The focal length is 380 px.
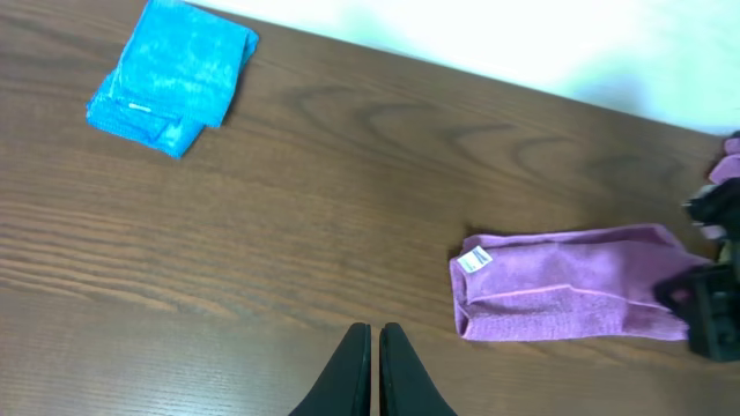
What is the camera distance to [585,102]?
54.3cm

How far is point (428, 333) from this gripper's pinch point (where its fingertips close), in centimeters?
33.6

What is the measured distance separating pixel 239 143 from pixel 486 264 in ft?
1.02

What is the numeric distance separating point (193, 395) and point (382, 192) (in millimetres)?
280

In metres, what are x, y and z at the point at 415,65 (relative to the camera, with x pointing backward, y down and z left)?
(-0.498, -0.190, -0.057)

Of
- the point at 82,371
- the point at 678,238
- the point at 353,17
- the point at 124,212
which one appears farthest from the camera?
the point at 678,238

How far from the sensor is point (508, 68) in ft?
1.69

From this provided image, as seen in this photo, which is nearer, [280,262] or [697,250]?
[280,262]

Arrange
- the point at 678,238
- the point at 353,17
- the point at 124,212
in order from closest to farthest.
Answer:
1. the point at 124,212
2. the point at 353,17
3. the point at 678,238

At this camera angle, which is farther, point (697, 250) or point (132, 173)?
point (697, 250)

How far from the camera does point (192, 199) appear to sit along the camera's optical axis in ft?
1.29

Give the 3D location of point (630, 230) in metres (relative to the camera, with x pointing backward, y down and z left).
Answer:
(-0.469, 0.028, -0.325)

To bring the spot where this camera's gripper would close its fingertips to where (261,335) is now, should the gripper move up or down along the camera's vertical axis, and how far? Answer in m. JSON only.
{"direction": "down", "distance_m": 0.094}

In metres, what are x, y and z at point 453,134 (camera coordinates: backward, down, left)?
(-0.482, -0.095, -0.104)

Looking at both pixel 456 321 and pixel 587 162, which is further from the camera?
pixel 587 162

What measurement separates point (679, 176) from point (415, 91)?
1.346ft

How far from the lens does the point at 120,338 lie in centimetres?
34.9

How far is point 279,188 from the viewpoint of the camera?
0.42m

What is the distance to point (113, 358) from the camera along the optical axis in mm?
344

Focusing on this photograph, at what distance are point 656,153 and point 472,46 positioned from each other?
0.32 metres

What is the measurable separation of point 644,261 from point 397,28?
15.95 inches

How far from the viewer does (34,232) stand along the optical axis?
357mm

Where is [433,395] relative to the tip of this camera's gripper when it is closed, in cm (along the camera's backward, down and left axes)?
(3.6, -0.4, -1.1)

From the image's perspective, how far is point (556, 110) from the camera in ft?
1.73

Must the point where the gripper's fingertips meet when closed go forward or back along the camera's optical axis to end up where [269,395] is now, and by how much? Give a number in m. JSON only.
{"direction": "forward", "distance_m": 0.267}

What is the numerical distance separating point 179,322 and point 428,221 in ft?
0.93

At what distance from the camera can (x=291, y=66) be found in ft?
1.51
